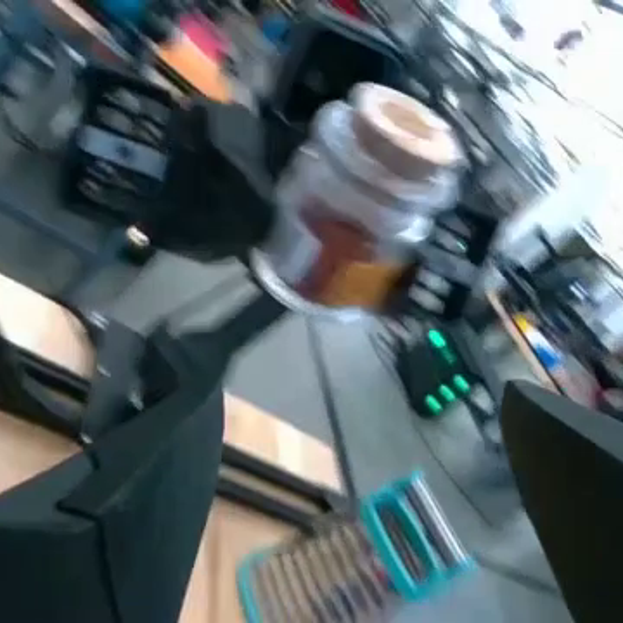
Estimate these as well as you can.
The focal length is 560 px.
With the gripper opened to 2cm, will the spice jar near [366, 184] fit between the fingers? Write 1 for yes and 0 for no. 0
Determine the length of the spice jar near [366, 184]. 6.5cm
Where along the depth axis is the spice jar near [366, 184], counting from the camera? 13.6cm
